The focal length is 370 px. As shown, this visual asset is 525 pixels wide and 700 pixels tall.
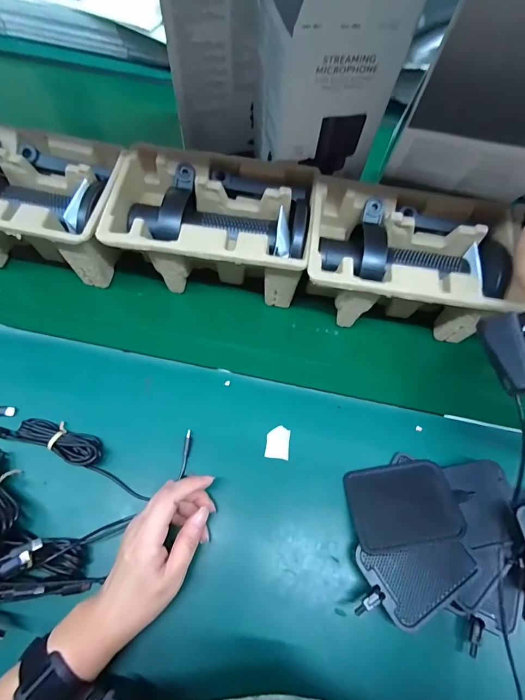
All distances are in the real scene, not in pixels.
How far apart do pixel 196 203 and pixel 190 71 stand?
0.565 ft

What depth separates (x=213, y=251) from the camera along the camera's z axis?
38.4cm

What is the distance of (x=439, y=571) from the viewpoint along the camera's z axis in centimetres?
34.0

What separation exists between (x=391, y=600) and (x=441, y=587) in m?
0.048

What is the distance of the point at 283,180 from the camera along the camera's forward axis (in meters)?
0.441

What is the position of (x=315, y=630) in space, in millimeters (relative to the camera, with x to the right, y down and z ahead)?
(48, 254, 337)

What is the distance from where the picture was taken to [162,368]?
0.440m

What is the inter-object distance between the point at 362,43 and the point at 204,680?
58.6 cm

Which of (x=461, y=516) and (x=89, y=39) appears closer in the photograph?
(x=461, y=516)

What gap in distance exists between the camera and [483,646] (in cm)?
32.8

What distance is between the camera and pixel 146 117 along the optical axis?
2.075m

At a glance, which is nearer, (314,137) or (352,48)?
(352,48)

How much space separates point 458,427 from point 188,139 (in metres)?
0.545

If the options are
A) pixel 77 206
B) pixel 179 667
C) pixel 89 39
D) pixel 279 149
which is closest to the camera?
pixel 179 667

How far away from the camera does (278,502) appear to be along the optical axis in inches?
15.24

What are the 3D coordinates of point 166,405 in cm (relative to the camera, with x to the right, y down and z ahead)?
(-11.2, 6.5, 43.7)

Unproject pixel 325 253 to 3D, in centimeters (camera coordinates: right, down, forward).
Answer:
(7.0, -10.7, 41.2)

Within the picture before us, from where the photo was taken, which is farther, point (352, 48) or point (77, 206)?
point (77, 206)

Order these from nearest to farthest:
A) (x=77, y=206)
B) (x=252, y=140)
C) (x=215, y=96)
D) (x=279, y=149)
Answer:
(x=77, y=206) < (x=279, y=149) < (x=215, y=96) < (x=252, y=140)

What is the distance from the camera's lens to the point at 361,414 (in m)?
0.425

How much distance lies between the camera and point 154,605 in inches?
11.67

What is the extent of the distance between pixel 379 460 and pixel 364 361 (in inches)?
5.19

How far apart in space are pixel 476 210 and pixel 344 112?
0.186 metres
